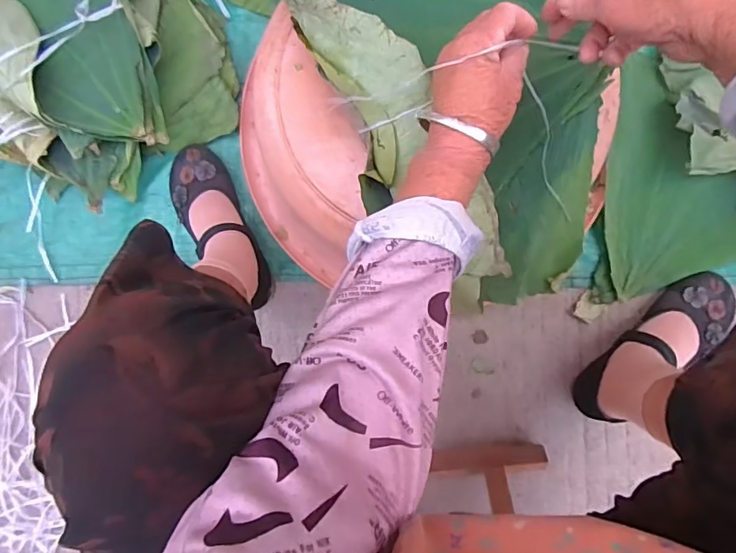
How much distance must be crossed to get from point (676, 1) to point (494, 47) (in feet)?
0.35

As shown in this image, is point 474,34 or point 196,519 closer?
point 196,519

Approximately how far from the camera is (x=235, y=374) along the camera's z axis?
258mm

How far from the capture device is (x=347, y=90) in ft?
1.38

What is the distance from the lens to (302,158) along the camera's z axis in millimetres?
487

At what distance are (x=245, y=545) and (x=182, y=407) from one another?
0.06 m

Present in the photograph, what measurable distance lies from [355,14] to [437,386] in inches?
11.82

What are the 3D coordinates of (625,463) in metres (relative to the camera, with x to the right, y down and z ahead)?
(0.323, 0.232, 0.658)

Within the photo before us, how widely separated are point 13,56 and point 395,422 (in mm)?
635

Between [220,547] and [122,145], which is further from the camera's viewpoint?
[122,145]

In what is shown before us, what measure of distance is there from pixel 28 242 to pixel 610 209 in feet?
2.58

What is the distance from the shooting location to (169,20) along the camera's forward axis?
2.119 ft

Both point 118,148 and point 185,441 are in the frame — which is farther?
point 118,148

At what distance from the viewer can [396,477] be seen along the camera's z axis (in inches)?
11.28

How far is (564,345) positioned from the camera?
2.162ft

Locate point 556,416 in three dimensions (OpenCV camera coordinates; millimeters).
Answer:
(242, 178, 667)

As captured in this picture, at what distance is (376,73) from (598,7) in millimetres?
170

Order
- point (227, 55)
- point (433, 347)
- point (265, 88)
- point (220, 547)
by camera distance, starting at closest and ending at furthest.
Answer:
point (220, 547) → point (433, 347) → point (265, 88) → point (227, 55)

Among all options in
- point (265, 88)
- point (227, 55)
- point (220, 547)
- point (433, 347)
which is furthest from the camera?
point (227, 55)

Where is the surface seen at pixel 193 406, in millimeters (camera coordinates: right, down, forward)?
(-81, 59, 232)

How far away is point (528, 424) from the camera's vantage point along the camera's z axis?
668mm

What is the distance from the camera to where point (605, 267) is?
642 millimetres

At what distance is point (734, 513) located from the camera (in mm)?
291
